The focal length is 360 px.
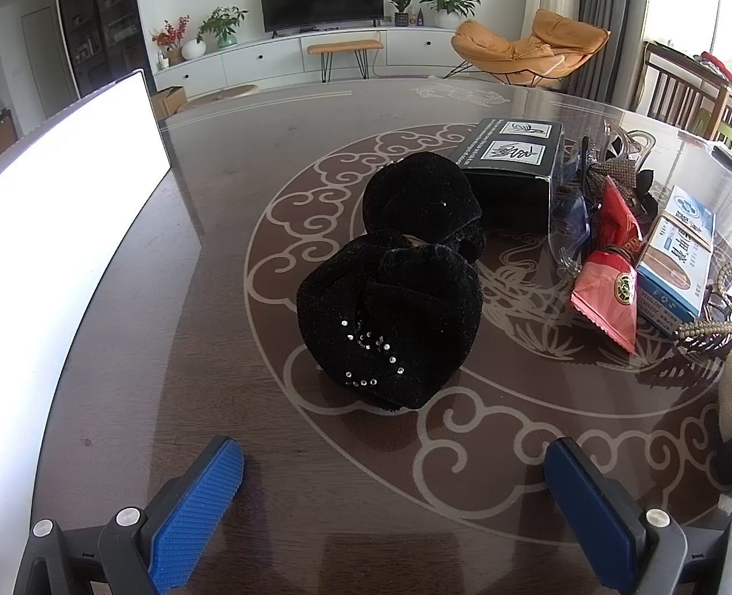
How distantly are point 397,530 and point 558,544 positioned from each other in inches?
2.13

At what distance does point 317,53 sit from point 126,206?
2.571 meters

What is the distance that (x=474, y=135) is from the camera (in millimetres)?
199

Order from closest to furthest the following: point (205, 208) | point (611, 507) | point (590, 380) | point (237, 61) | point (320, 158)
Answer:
1. point (611, 507)
2. point (590, 380)
3. point (205, 208)
4. point (320, 158)
5. point (237, 61)

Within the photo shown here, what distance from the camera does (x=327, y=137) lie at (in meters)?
0.285

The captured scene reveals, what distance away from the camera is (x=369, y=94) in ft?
1.230

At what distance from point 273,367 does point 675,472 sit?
0.560 ft

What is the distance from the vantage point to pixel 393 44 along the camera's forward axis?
2.107m

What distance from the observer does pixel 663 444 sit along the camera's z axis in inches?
3.88

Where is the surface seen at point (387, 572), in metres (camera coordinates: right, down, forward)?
(0.005, 0.081, 0.084)

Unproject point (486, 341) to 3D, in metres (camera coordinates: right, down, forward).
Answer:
(0.048, 0.017, 0.139)

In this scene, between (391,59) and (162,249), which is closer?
(162,249)

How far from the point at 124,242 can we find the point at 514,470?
264 millimetres

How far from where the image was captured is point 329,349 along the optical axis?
10.4 centimetres

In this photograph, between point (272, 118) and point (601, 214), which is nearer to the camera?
point (601, 214)

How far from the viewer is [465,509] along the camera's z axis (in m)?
0.096

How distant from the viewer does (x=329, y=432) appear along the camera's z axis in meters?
0.117
